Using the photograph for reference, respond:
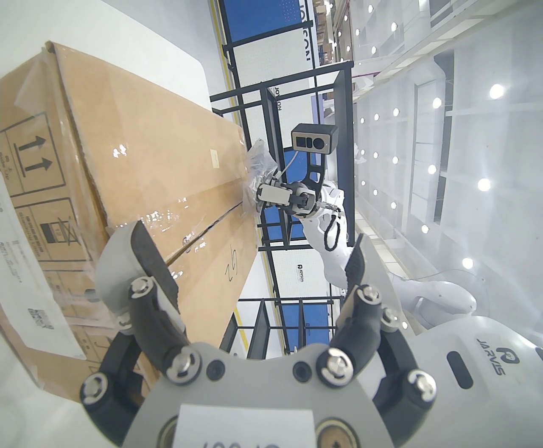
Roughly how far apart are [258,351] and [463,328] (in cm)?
137.4

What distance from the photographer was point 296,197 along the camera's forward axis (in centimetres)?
31.3

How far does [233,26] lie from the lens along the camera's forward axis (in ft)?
7.68

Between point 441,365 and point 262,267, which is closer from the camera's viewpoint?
point 441,365

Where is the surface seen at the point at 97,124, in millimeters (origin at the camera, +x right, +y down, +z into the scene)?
(-74, -47, 88)

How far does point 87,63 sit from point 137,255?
0.09m

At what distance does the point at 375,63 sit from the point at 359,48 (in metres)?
0.93

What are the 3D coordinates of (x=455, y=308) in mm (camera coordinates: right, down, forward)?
(460, 190, 446)

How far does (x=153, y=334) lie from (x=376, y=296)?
0.259ft

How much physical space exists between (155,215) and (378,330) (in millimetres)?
126

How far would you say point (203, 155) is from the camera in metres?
0.19

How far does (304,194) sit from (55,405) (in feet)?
1.27

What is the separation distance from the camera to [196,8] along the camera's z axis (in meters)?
1.83

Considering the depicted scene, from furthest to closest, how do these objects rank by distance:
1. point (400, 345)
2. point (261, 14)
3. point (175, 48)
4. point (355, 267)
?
point (261, 14), point (175, 48), point (355, 267), point (400, 345)

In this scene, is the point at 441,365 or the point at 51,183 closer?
the point at 51,183

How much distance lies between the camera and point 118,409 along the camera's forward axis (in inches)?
2.21

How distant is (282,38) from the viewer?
2.32 metres

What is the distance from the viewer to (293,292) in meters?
3.51

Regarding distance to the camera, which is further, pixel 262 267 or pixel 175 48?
pixel 262 267

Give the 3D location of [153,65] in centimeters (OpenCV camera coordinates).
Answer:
(-20.4, -31.3, 37.2)

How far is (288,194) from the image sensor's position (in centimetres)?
31.7

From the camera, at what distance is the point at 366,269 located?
9.1cm

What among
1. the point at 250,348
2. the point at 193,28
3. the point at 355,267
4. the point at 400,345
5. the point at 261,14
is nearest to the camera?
the point at 400,345
